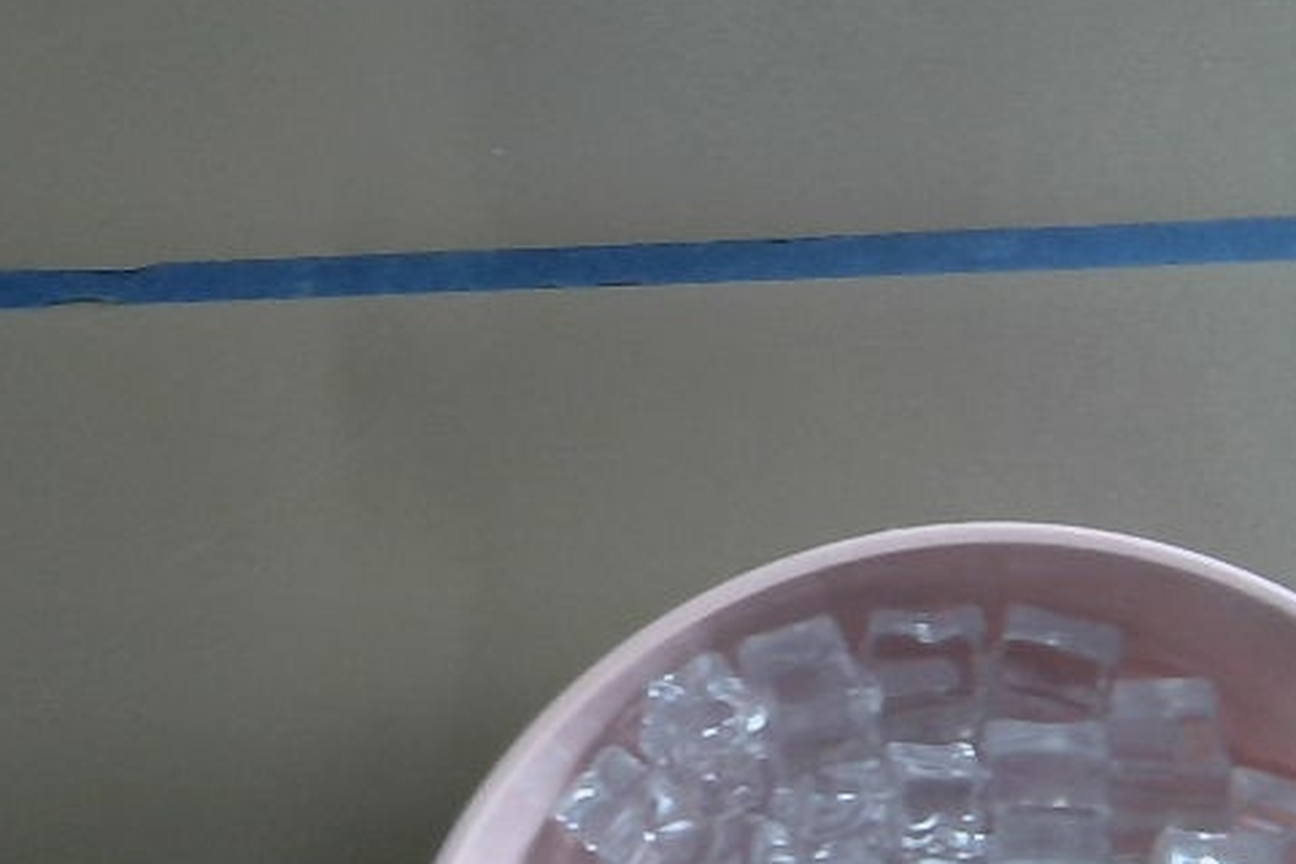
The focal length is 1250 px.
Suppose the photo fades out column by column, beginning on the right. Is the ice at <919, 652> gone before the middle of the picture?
yes
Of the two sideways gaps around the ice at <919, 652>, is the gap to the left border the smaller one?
no
